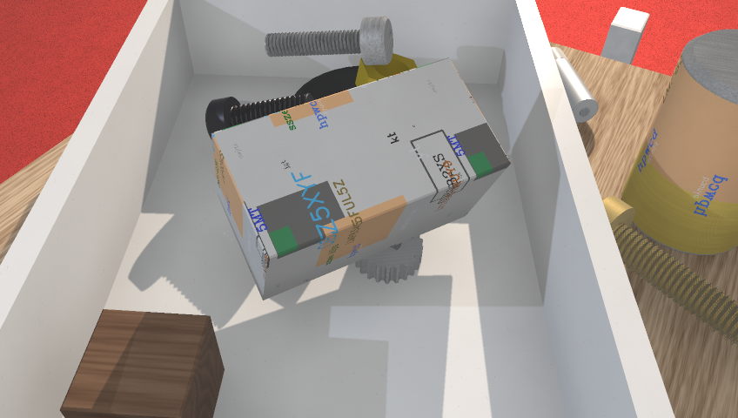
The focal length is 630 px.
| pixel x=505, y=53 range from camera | 45.9 cm |
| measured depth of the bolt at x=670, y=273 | 33.1 cm |
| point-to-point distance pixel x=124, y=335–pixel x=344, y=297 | 11.7 cm |
